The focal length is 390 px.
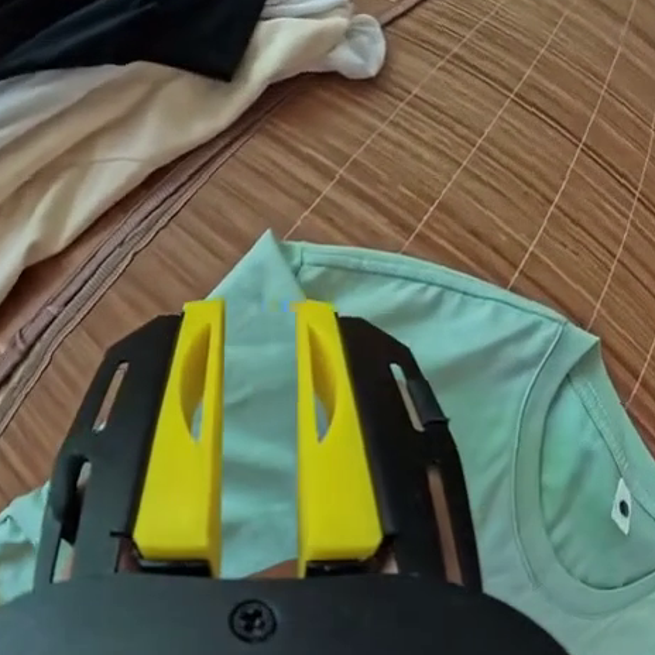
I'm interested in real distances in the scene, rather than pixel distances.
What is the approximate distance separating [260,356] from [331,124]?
0.164 metres

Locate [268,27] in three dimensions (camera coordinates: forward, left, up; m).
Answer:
(0.224, 0.033, 0.208)

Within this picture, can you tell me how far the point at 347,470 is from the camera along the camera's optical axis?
73 millimetres

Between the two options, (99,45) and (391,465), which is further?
(99,45)

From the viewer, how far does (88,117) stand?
216mm

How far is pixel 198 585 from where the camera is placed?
47mm

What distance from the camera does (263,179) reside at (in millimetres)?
238

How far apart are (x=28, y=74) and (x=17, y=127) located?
3.9 centimetres

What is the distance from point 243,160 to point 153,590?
248 mm

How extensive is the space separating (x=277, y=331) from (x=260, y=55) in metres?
0.187

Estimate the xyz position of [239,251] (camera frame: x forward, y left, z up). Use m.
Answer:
(0.226, 0.052, 0.045)

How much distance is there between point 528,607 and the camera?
19.0cm

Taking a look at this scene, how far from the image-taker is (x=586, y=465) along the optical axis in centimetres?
20.4

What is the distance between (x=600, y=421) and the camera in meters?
0.207

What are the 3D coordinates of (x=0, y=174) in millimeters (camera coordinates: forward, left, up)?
(203, 229, 111)

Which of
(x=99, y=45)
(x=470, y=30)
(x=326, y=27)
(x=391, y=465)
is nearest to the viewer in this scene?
(x=391, y=465)

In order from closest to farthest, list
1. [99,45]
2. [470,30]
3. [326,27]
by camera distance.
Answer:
[99,45], [326,27], [470,30]

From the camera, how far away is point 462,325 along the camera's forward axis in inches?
8.43

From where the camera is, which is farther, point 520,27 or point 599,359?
point 520,27

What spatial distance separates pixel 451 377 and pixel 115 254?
0.708ft

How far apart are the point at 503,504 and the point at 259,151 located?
0.862 feet

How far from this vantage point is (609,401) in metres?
0.210

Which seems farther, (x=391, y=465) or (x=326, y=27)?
(x=326, y=27)
